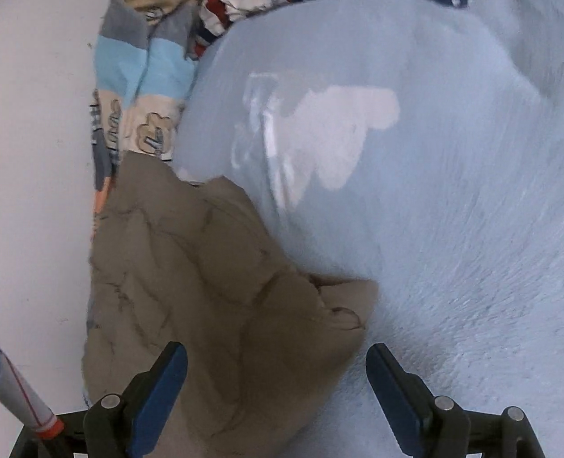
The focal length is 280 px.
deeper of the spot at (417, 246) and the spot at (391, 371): the spot at (417, 246)
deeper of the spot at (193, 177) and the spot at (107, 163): the spot at (107, 163)
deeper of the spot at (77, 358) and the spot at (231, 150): the spot at (77, 358)
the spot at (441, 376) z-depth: 96 mm
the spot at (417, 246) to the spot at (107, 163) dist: 704 mm
